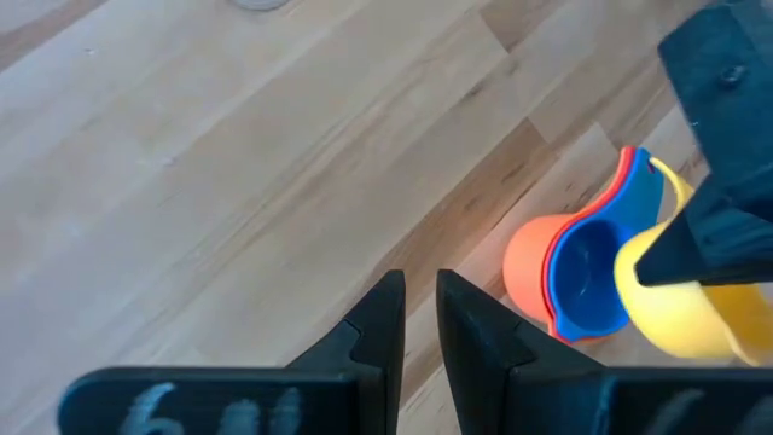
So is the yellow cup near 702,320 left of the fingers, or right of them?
Right.
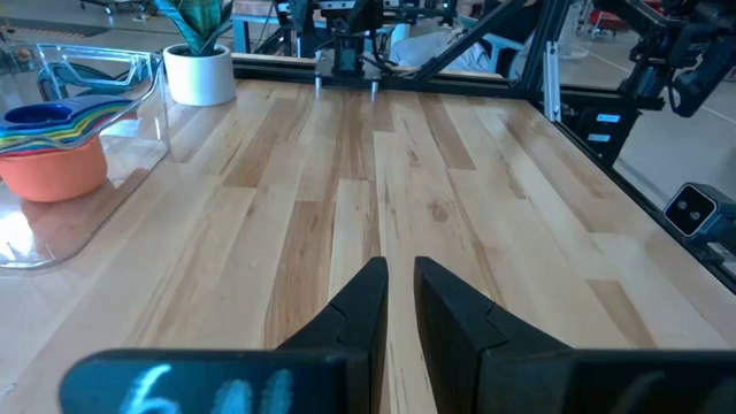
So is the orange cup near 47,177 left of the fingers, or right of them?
Left.
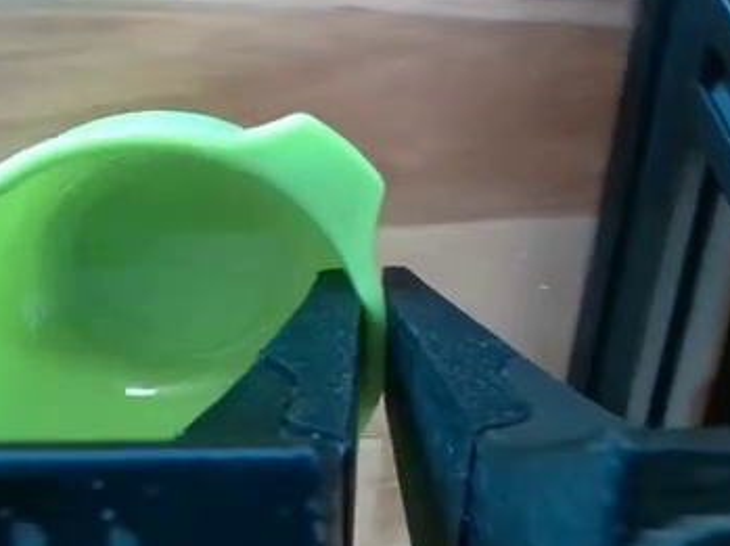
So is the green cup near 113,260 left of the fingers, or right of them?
Left.
